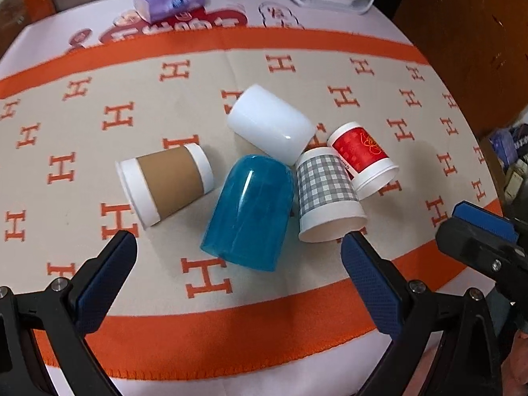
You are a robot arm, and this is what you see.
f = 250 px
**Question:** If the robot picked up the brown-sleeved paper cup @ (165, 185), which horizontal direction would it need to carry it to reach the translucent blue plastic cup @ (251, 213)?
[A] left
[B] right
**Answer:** [B] right

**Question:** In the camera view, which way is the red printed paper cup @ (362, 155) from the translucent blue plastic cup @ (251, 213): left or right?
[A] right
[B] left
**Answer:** [A] right

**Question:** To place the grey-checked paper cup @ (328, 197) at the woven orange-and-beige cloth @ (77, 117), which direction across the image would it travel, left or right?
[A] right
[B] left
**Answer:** [B] left

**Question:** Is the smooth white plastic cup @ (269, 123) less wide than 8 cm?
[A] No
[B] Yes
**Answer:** [B] Yes

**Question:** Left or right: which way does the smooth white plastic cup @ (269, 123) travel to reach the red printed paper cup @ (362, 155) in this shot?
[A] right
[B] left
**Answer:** [A] right

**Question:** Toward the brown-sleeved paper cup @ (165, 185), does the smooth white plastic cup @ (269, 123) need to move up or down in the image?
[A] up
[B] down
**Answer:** [B] down

